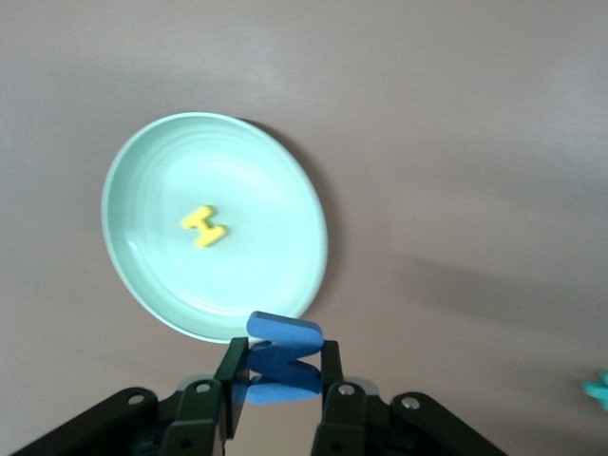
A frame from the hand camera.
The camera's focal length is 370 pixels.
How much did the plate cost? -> Can't tell from the photo.
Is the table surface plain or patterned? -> The table surface looks plain, with only soft shadows and reflections on it.
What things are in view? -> A mint plate, a yellow letter-shaped piece, a blue zigzag piece, black gripper fingers and a teal object at the edge.
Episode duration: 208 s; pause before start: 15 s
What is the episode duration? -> The episode duration is 208 s.
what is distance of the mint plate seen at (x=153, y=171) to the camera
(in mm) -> 318 mm
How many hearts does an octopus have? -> An octopus has three hearts.
